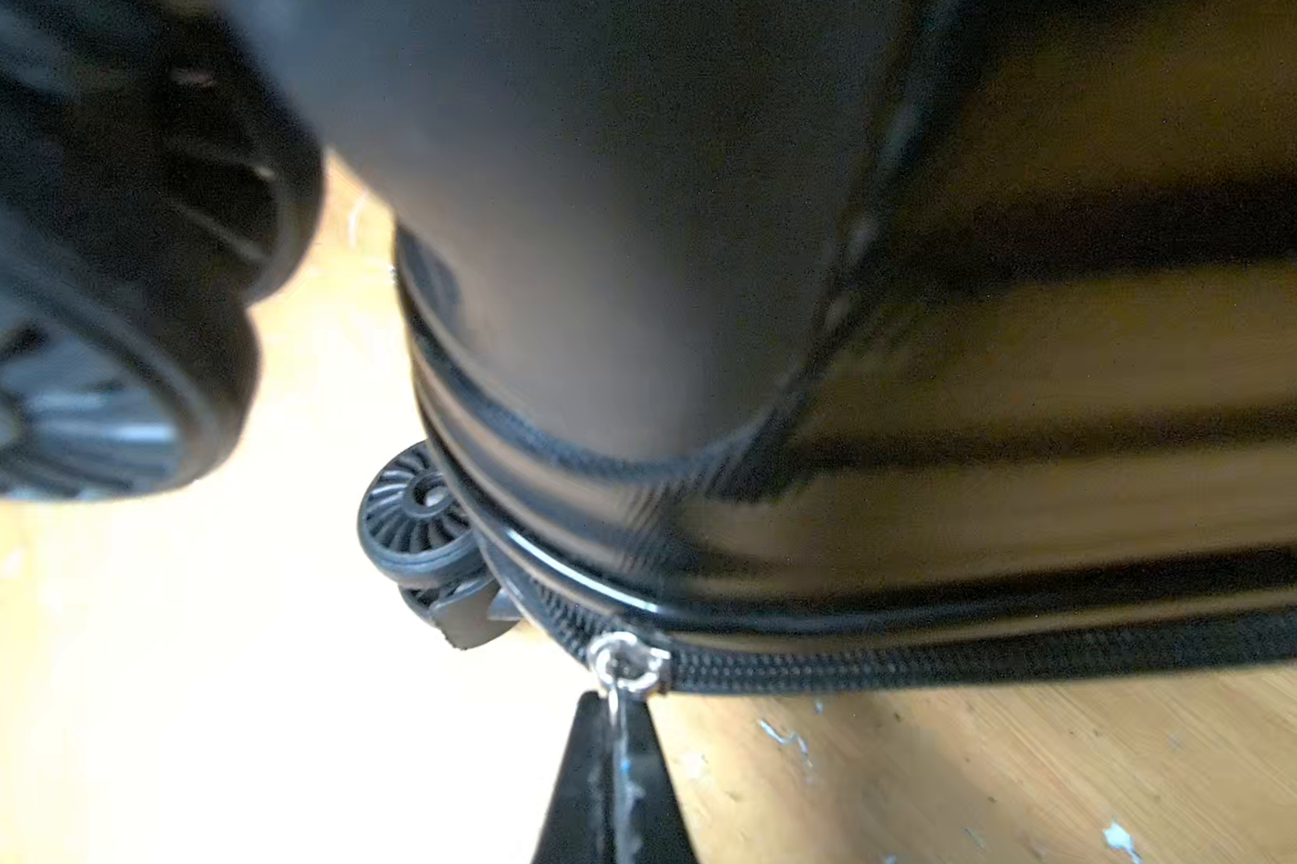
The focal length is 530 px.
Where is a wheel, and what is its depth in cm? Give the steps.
Position in the image: (417, 537)
Opposite edges: (380, 471), (445, 584)
Size in the image = √((445 - 380)² + (584 - 471)²) = 130 px
Actual size ≈ 4.0 cm
Depth = focal length × actual size / size in the image = 530 × 4.0 / 130 = 16.3 cm
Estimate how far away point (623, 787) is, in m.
0.074
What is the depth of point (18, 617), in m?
0.215
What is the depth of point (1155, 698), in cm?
16.0
